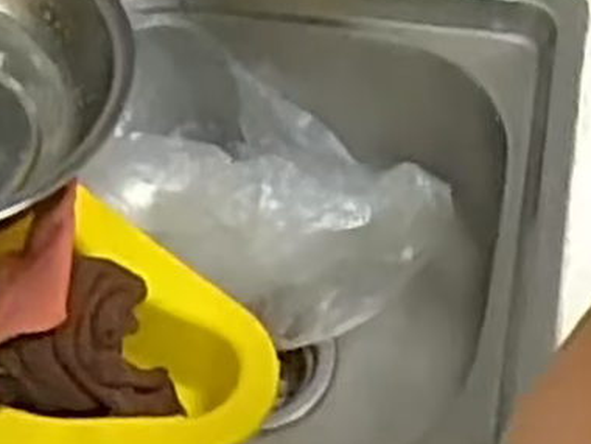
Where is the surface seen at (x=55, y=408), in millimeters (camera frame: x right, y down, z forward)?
(-117, 91, 622)

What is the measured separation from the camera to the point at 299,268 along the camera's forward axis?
732mm

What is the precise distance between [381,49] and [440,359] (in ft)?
0.782

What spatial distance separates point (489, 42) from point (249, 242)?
0.196 meters

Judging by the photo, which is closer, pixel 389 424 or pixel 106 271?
pixel 106 271

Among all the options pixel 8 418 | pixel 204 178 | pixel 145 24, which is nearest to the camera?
pixel 8 418

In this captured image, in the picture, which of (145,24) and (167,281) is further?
(145,24)

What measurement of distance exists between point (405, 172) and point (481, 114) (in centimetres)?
9.1

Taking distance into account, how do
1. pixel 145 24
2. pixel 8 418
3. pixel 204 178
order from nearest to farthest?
pixel 8 418
pixel 204 178
pixel 145 24

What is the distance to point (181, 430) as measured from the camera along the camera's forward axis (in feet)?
1.953

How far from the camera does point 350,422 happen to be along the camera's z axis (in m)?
0.850

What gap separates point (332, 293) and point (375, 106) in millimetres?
126

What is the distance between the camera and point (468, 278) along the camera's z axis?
2.832 ft

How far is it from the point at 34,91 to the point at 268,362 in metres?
0.223

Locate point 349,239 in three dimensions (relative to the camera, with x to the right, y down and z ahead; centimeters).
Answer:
(3.1, 1.0, 71.7)

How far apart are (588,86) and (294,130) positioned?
199 millimetres

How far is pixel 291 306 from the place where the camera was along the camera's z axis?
76.5 cm

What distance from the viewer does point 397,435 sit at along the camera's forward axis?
87.7 cm

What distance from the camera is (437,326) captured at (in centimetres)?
86.3

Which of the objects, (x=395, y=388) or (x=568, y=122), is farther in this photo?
(x=395, y=388)

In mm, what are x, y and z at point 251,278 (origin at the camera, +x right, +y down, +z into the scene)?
(-26, 32, 733)

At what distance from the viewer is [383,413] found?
2.817 feet

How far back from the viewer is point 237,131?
810mm
